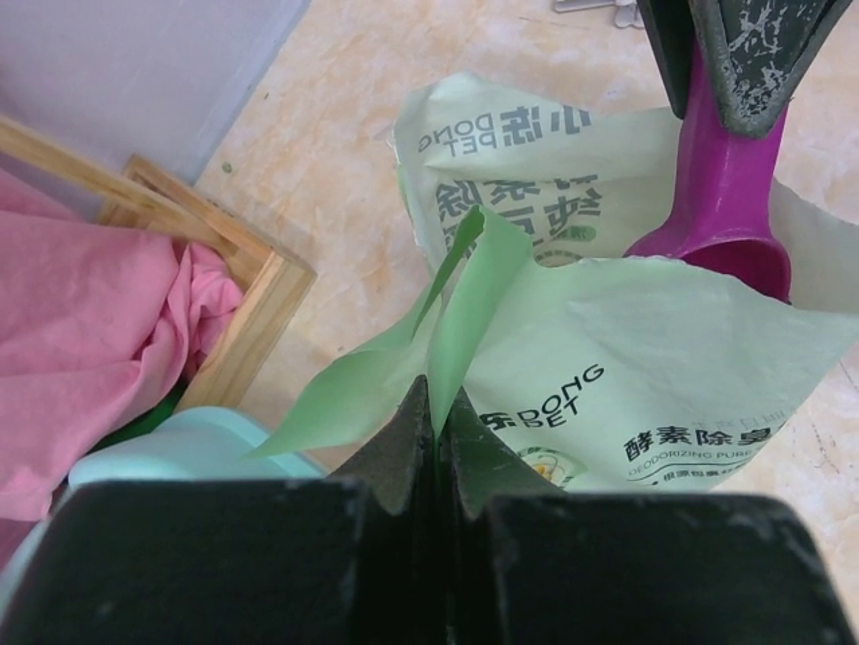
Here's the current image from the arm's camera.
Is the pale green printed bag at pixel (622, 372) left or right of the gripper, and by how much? 5.8 centimetres to the right
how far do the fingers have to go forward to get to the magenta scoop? 4.0 centimetres
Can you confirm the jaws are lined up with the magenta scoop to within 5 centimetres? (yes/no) no
